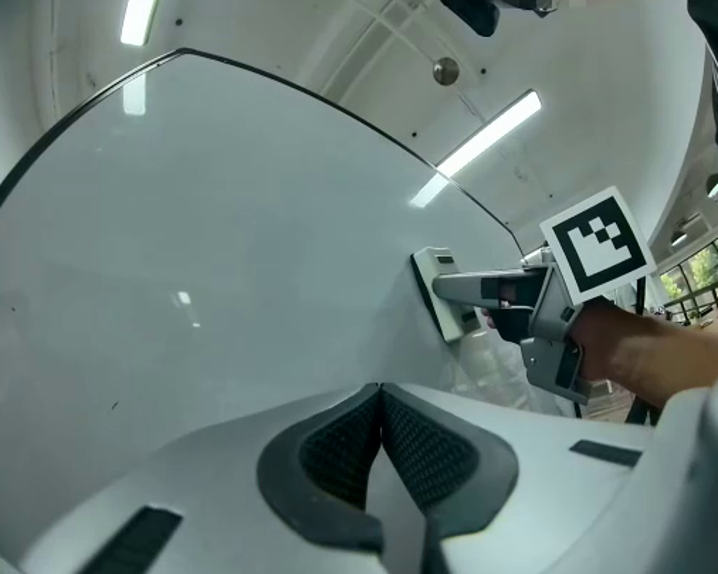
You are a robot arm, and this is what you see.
Camera-to-board at (172, 264) range? Approximately 4.5 inches.
Give the depth of the surface at (511, 233) relative to the camera. Approximately 31.4 inches.
Which of the eraser at (430, 299) and the surface at (317, 122) is the camera farther from? The surface at (317, 122).
distance from camera to the surface at (291, 355)? Approximately 5.4 inches.
In terms of depth, which comes first from the camera: the surface at (274, 254) or the surface at (535, 118)? The surface at (274, 254).
What's the distance from my viewpoint to the surface at (559, 186)? Approximately 110.0 inches.
